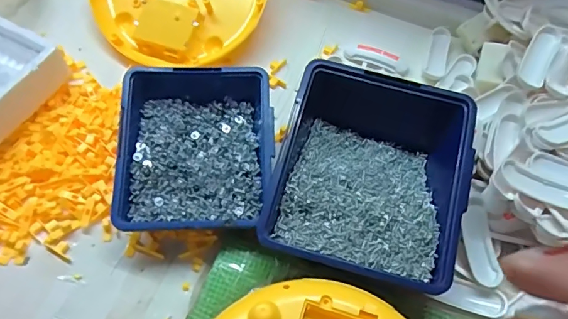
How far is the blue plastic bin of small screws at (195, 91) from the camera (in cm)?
37.7
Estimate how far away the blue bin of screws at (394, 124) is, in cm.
38.2
